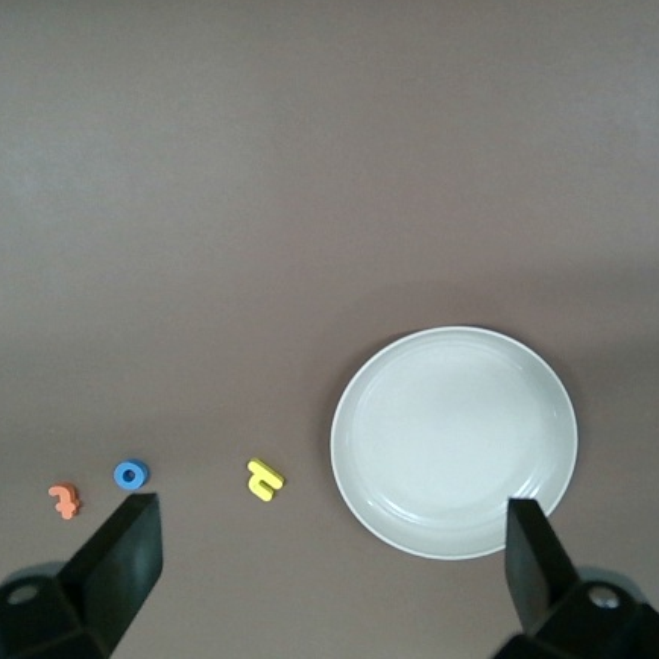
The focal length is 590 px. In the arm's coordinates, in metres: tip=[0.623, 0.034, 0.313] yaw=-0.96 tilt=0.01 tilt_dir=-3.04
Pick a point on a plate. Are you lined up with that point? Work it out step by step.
Plate: pixel (456, 422)
Going straight down, the gripper lands at: (362, 320)
Error right in the picture ~ 0.076 m
Error up in the picture ~ -0.087 m
Picture right, in the arm's axes = (cos(yaw), sin(yaw)) = (cos(-0.96), sin(-0.96)) = (0.574, -0.819)
Picture up, in the arm's axes = (-sin(yaw), cos(yaw)) = (0.819, 0.574)
Move = error right * picture right + error up * picture up = 0.076 * (0.574, -0.819) + (-0.087) * (0.819, 0.574) = (-0.028, -0.112) m
Target = tip + move = (0.623, 0.034) + (-0.028, -0.112) = (0.595, -0.078) m
Length of the move = sqrt((-0.028)**2 + (-0.112)**2) = 0.115 m
Lined up (within 0.02 m)? 0.115 >= 0.02, so no
